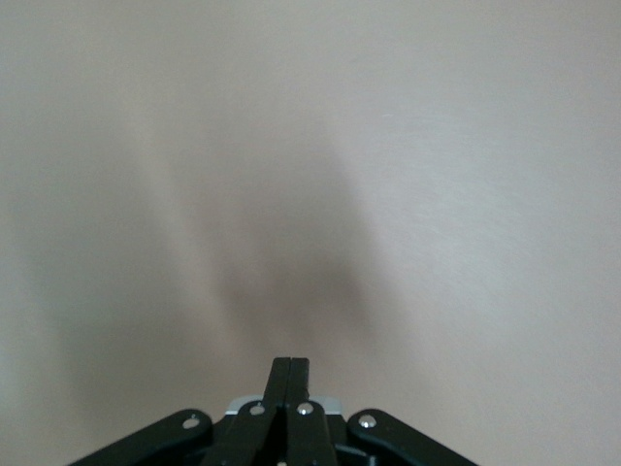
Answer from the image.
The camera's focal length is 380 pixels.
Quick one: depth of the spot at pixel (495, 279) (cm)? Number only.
23.0
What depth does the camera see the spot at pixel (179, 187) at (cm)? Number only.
26.2
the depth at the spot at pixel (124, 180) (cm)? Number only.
26.8
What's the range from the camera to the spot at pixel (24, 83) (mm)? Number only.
277
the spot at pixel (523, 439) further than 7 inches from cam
yes
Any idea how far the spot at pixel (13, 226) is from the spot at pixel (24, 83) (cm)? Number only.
10.7
